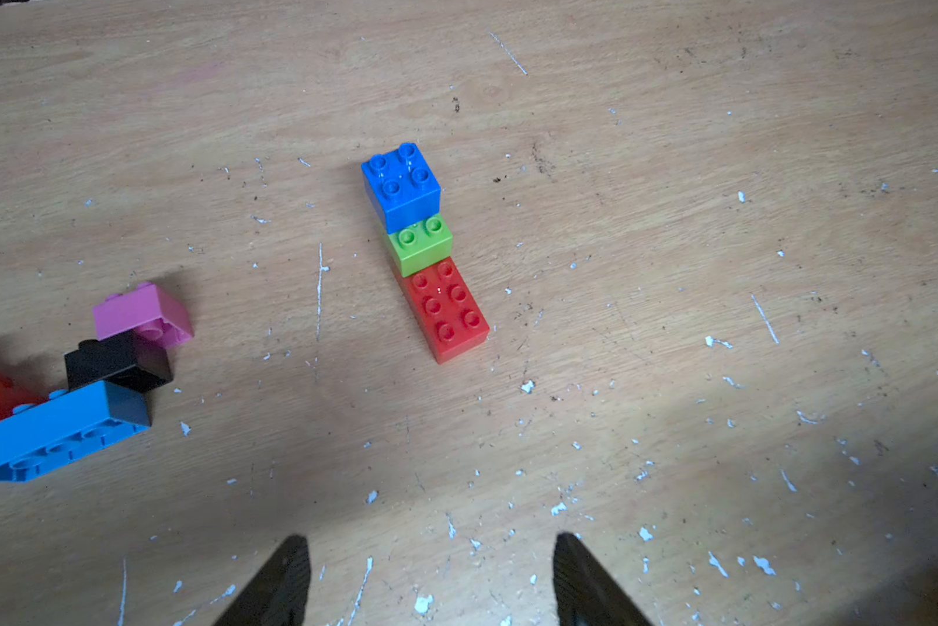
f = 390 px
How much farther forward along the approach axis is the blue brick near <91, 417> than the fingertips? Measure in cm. Around 8.2 centimetres to go.
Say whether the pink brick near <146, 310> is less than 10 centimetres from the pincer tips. No
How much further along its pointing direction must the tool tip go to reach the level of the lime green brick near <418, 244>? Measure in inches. Looks like 5.6 inches.
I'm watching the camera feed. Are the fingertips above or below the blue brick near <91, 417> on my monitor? The fingertips appear below the blue brick near <91, 417> in the 2D image.
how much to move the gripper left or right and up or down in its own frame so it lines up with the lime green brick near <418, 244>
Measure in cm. It's 0.1 centimetres left and 3.2 centimetres up in the gripper's frame.
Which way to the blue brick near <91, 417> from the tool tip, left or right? From what I can see, left.
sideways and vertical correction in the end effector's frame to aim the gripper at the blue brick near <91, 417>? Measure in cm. The alignment correction needed for the blue brick near <91, 417> in the gripper frame is 15.2 centimetres left and 2.7 centimetres down.
